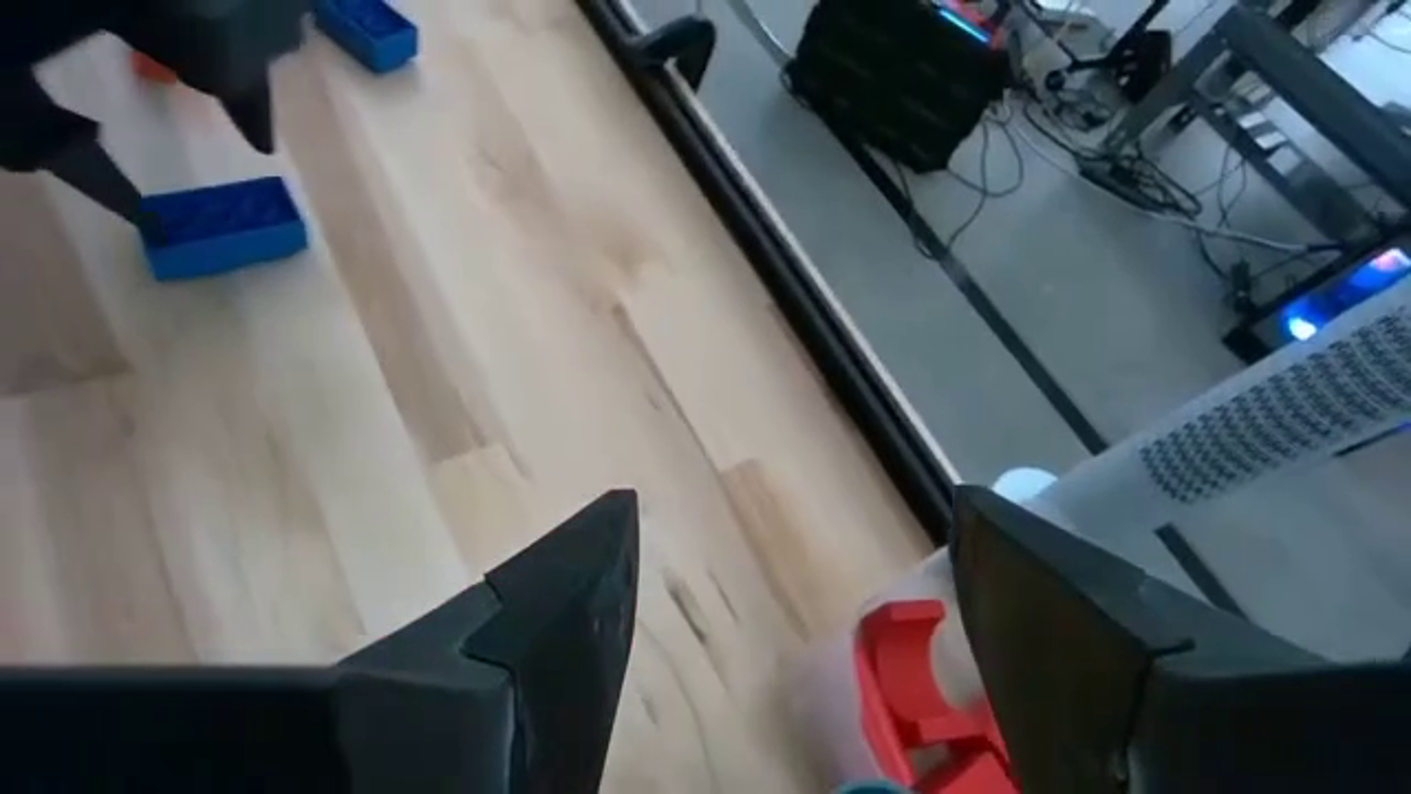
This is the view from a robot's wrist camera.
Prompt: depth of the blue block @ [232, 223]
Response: 12.9 in

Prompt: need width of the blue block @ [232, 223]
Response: 1.6 in

